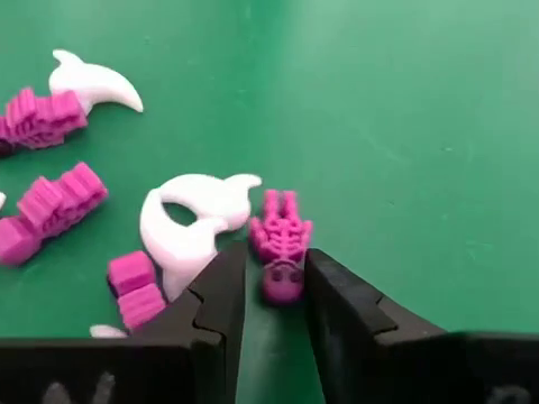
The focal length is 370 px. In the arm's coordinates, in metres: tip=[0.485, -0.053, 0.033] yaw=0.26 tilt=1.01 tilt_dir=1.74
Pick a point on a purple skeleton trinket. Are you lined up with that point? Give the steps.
Purple skeleton trinket: at (280, 257)
Where the gripper would land if lowered straight down: (271, 264)
Offset right in the image ≈ 0.001 m
Offset up in the image ≈ -0.001 m
Image right, in the arm's axes = (cos(yaw), sin(yaw)) = (cos(0.26), sin(0.26)) = (0.966, 0.257)
Image up, in the arm's axes = (-sin(yaw), cos(yaw)) = (-0.257, 0.966)
Move = offset right × image right + offset up × image up = 0.001 × (0.966, 0.257) + (-0.001) × (-0.257, 0.966) = (0.001, -0.001) m
New position = tip + move = (0.485, -0.053) + (0.001, -0.001) = (0.486, -0.054) m
Distance to move = √(0.001² + (-0.001)²) = 0.001 m
Lined up (within 0.02 m)? 0.001 < 0.02, so yes
